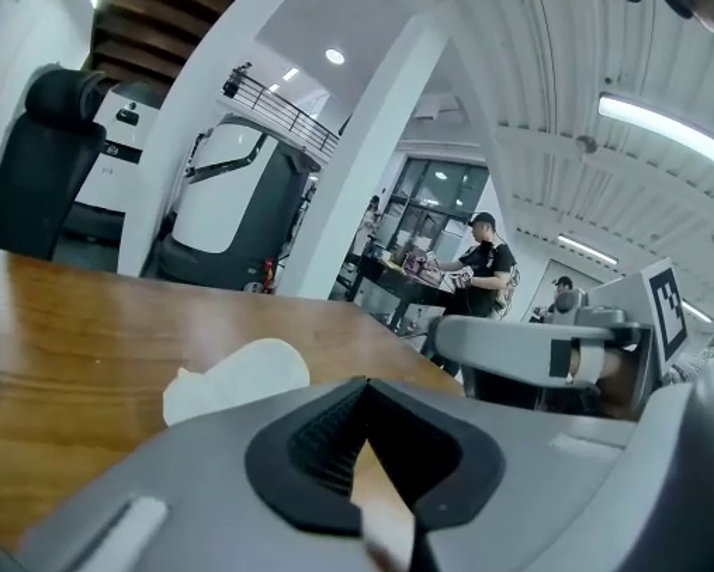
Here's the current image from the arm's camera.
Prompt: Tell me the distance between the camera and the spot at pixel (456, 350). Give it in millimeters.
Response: 103 millimeters

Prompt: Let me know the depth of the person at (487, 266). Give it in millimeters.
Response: 1578 millimeters

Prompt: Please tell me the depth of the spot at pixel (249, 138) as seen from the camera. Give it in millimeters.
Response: 986 millimeters

